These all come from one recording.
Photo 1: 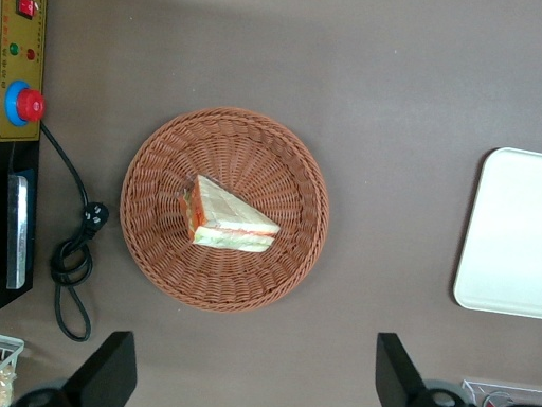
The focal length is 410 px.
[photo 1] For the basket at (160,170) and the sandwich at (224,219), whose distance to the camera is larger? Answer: basket
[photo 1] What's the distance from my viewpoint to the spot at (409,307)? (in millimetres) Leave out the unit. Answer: 664
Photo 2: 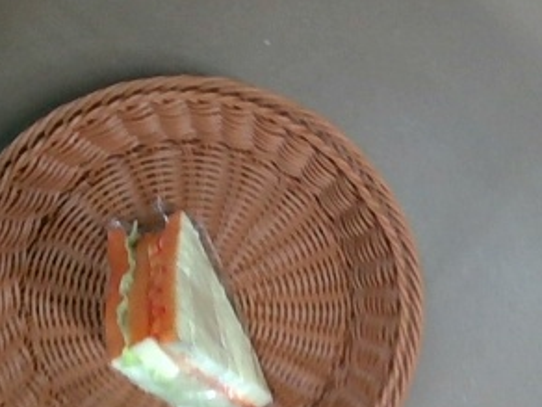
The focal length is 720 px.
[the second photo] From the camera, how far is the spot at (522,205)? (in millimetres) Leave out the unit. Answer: 512
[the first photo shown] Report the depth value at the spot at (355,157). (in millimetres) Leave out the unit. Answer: 623
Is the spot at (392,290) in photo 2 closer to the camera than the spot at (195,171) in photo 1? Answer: Yes
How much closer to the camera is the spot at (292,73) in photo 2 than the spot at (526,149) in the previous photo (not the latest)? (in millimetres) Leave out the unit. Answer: 132
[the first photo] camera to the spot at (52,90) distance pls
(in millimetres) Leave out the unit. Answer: 607
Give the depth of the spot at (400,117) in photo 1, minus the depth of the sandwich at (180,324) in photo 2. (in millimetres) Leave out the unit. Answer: 243
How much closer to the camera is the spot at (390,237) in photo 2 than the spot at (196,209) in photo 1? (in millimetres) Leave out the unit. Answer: 104
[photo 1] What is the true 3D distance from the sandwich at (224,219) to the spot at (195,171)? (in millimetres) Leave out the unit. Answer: 120
